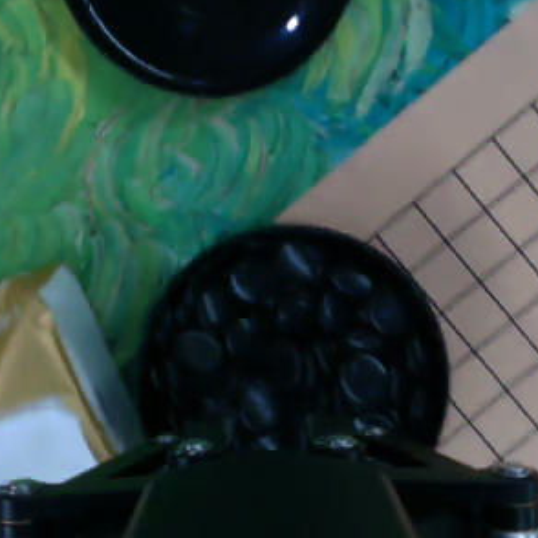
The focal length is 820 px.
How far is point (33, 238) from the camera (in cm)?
37.6
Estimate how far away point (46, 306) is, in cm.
33.1
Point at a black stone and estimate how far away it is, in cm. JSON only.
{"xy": [365, 372], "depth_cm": 34.2}
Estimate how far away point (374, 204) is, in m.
0.38
